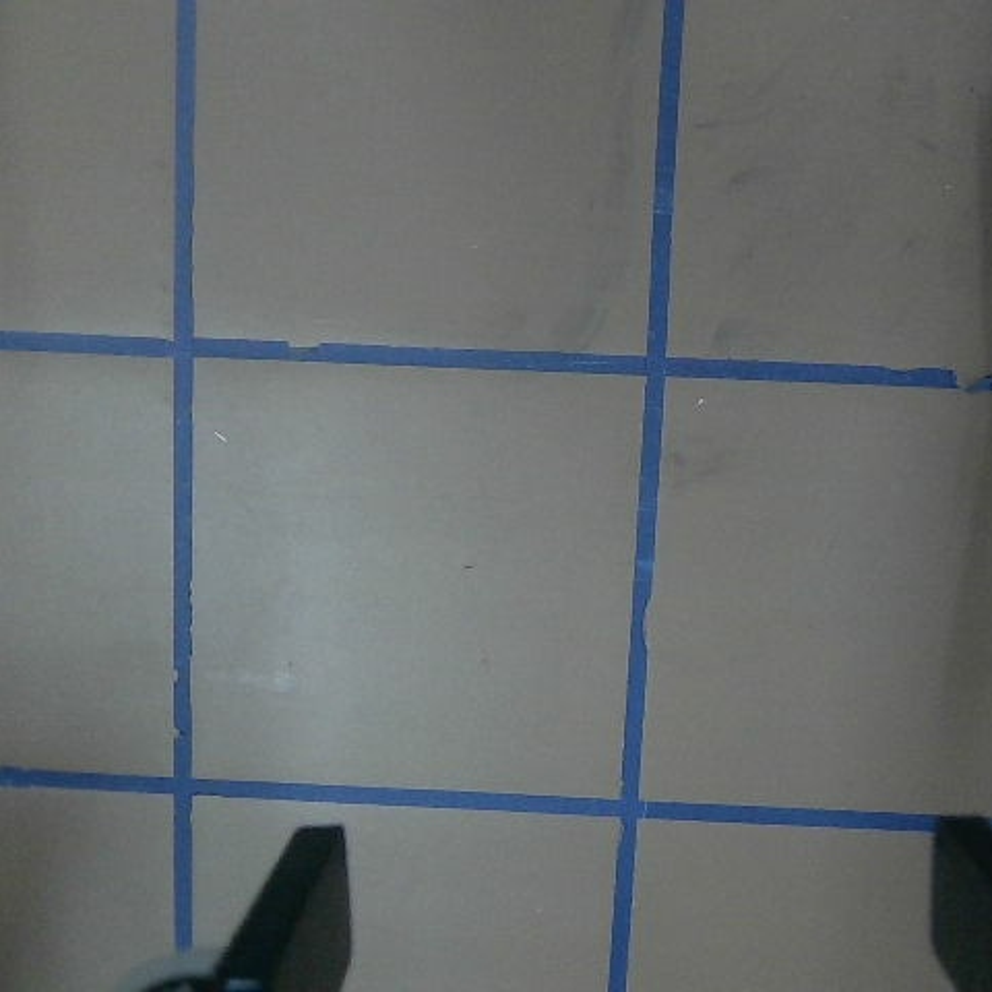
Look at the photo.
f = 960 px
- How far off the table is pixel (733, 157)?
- It's 0.000 metres up.
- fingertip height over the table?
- The drop is 0.345 metres.
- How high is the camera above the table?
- The camera is at 0.496 metres.
